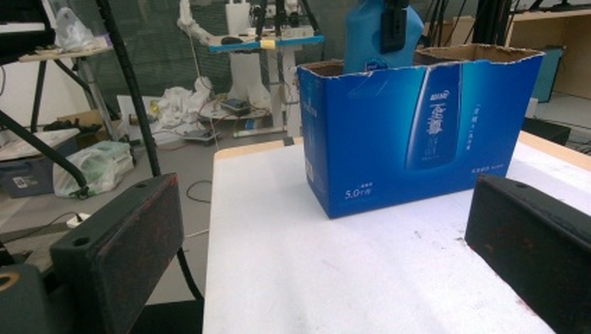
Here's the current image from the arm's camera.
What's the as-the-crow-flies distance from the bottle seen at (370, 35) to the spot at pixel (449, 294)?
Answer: Best guess: 31.6 cm.
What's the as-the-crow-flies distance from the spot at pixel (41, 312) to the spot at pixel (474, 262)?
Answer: Best guess: 39.4 cm.
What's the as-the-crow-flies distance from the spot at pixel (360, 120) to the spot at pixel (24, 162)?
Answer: Best guess: 284.9 cm.
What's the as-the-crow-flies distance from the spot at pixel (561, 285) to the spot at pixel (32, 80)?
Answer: Best guess: 390.0 cm.
